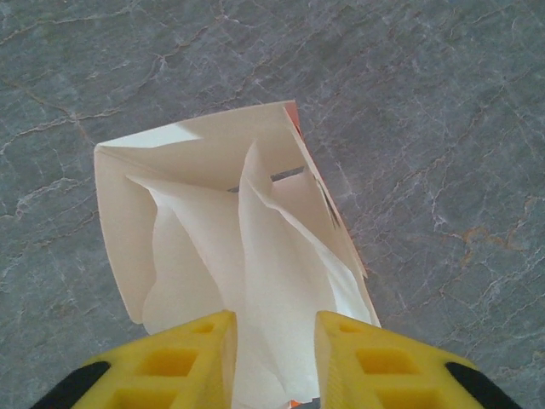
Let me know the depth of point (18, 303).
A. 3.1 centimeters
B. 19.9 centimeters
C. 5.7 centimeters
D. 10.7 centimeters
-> B
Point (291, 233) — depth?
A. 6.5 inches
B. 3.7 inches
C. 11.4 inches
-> B
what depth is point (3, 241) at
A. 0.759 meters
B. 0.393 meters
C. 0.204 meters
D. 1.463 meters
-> C
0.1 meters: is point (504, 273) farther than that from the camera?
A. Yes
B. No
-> A
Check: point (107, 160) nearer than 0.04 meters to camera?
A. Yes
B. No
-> B
